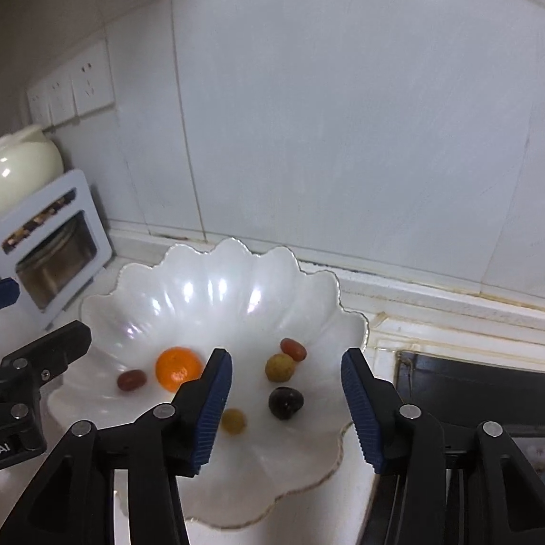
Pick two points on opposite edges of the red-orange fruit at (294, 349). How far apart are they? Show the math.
Real size ≈ 2.8 cm
Edge pixels: (281, 340), (305, 357)
Size in pixels = sqrt((305 - 281)^2 + (357 - 340)^2) = 29 px
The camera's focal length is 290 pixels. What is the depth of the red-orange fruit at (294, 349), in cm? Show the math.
Distance from the camera = focal length * real size / size in pixels = 290 * 2.8 / 29 = 28.0 cm
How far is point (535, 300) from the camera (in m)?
0.252
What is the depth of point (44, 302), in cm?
30.7
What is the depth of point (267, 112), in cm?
23.9
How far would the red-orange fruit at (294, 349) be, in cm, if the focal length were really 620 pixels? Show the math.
Distance from the camera = focal length * real size / size in pixels = 620 * 2.8 / 29 = 59.9 cm
